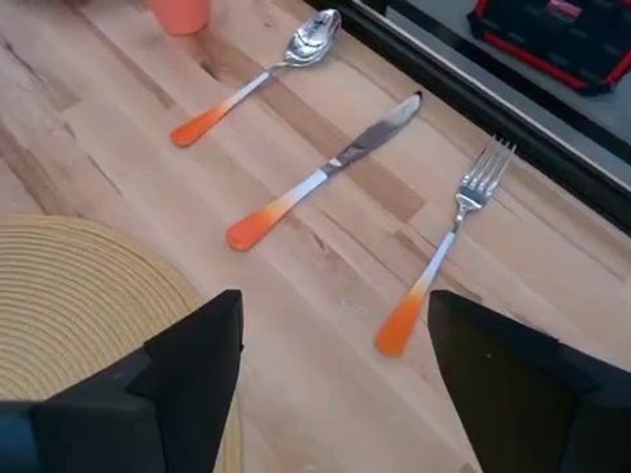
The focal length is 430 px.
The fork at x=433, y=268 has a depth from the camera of 339 millimetres.
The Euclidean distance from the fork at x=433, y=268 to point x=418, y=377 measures 84 millimetres.
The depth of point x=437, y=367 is 308 millimetres.
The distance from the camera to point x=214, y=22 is 443 millimetres.
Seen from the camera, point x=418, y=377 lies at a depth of 305 millimetres.
